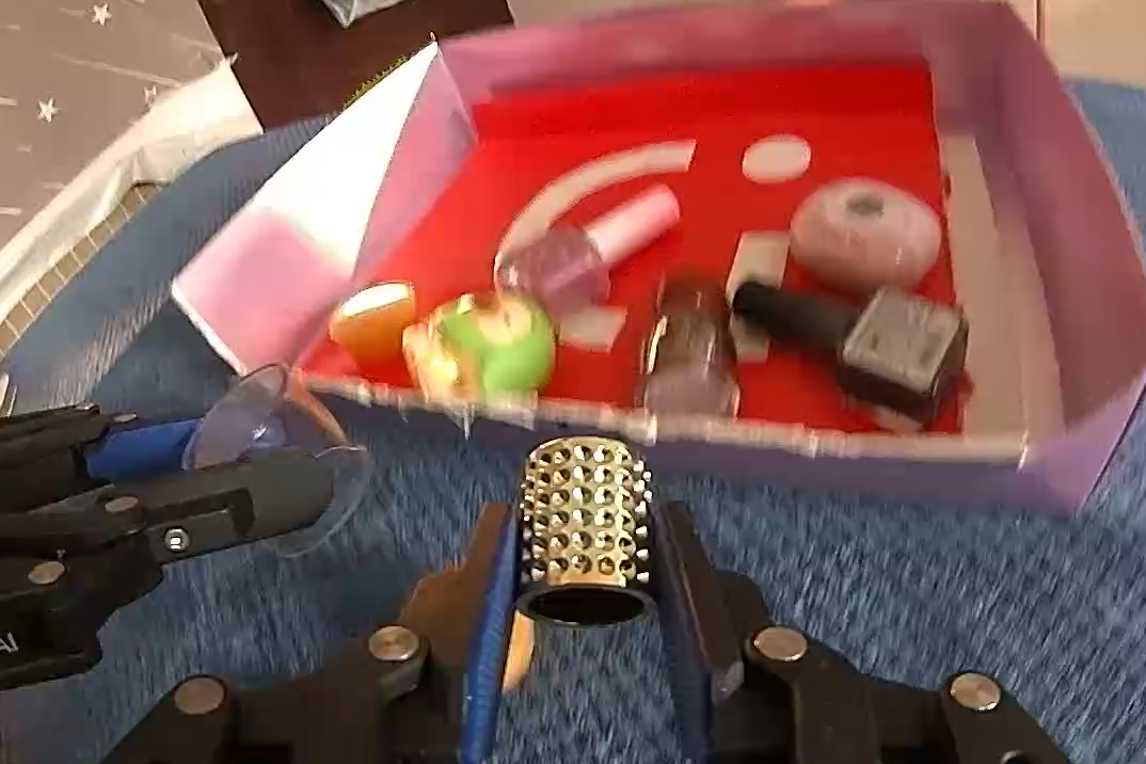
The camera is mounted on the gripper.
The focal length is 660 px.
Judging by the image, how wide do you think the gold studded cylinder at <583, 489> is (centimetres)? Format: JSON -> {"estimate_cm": 2.1}
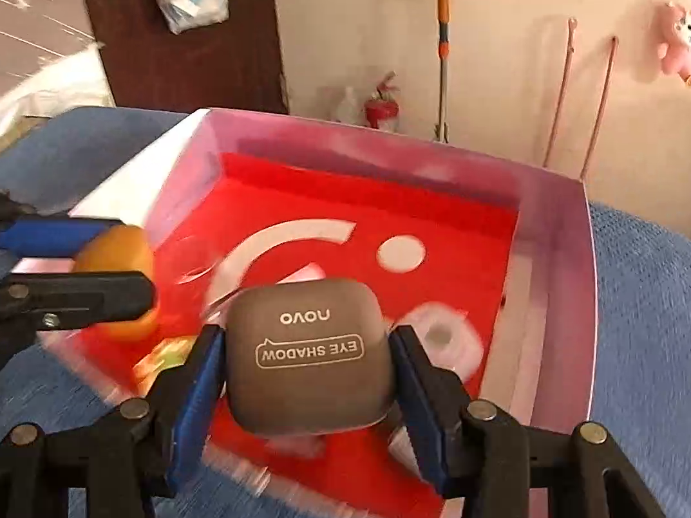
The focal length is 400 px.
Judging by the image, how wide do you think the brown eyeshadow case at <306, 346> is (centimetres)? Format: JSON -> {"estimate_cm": 4.6}
